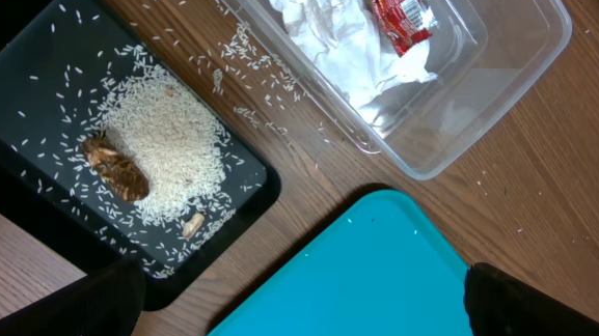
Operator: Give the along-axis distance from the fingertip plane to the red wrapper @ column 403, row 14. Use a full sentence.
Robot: Only counting the approach direction, the red wrapper @ column 403, row 14 is forward of the fingertip plane by 27.2 centimeters.
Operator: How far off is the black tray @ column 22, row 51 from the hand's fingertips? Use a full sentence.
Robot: The black tray @ column 22, row 51 sits 32.7 centimeters from the gripper's fingertips.
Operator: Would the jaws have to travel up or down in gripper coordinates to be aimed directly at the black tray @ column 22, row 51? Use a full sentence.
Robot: To aim directly at the black tray @ column 22, row 51, the end effector must shift, in its own frame, up.
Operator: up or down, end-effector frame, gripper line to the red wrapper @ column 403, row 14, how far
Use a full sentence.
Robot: The gripper's vertical error to the red wrapper @ column 403, row 14, expressed in its own frame, is 5.4 centimeters up.
